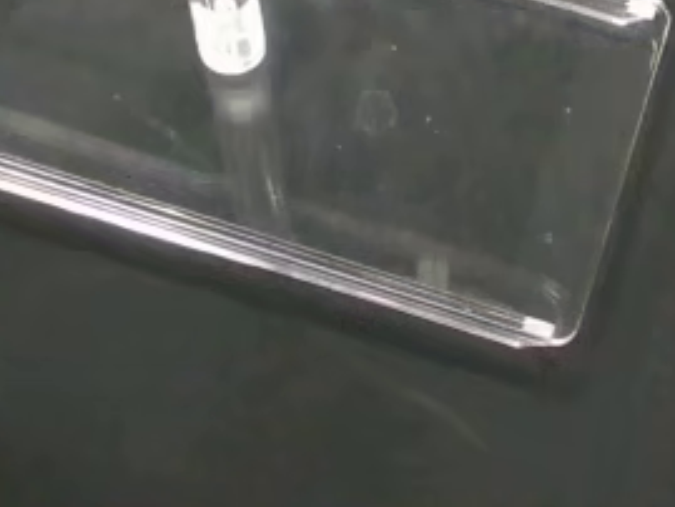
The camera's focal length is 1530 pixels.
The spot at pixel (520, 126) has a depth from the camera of 14 inches.
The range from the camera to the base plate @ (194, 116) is 15 inches.
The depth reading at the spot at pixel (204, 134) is 14 inches.
